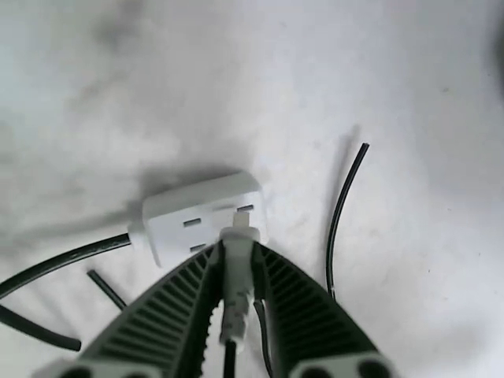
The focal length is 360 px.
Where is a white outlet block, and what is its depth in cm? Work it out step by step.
Pixel: (183, 220)
Edge pixels: (131, 240), (263, 204)
Size in pixels = √((263 - 131)² + (240 - 204)²) = 137 px
Actual size ≈ 6.4 cm
Depth = focal length · actual size / size in pixels = 360 · 6.4 / 137 = 16.8 cm
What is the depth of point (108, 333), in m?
0.09
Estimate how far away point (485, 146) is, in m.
0.19
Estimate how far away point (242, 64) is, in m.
0.15
